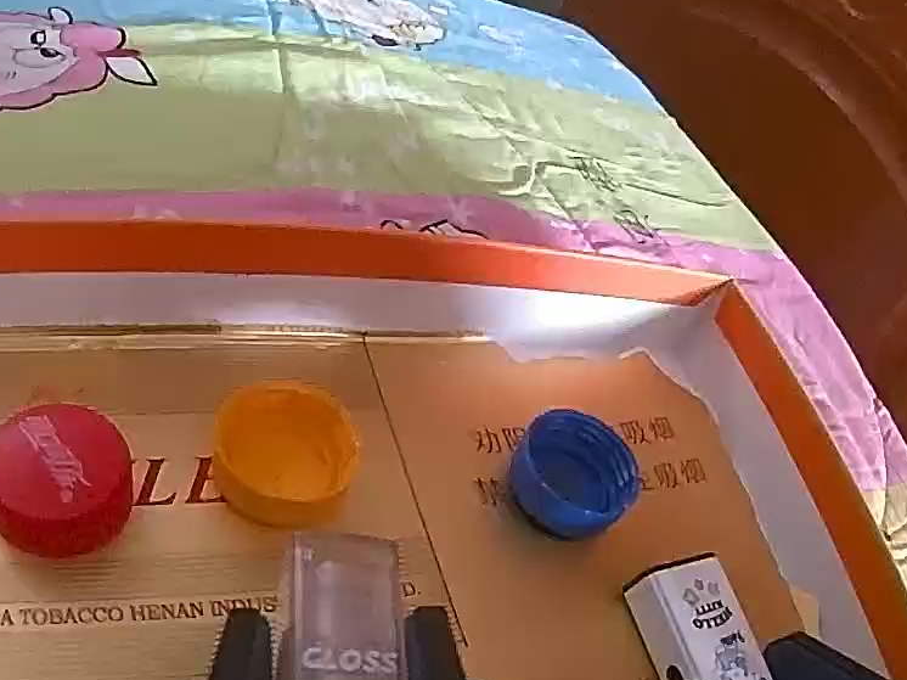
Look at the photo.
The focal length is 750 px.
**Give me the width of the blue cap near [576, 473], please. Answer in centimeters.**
2.9 centimeters.

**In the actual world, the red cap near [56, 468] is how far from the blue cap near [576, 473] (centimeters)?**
11.4 centimeters.

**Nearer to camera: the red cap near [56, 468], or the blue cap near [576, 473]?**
The red cap.

